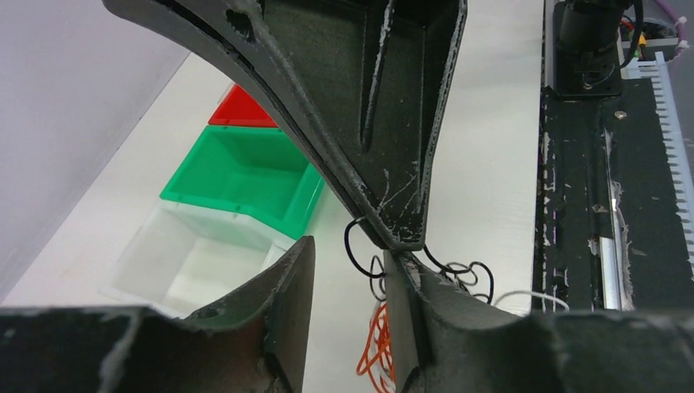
Checking: how far is pixel <676, 143> from pixel <255, 268>? (in mm)
Answer: The distance of pixel <676, 143> from pixel <255, 268> is about 479 mm.
I'm trying to tell which is farther from the camera, pixel <665, 304> or pixel <173, 103>.
Answer: Of the pair pixel <665, 304> and pixel <173, 103>, the one farther out is pixel <173, 103>.
Of pixel <382, 127> and pixel <255, 268>, which sits deeper in the scene?
Answer: Of pixel <382, 127> and pixel <255, 268>, the one farther from the camera is pixel <255, 268>.
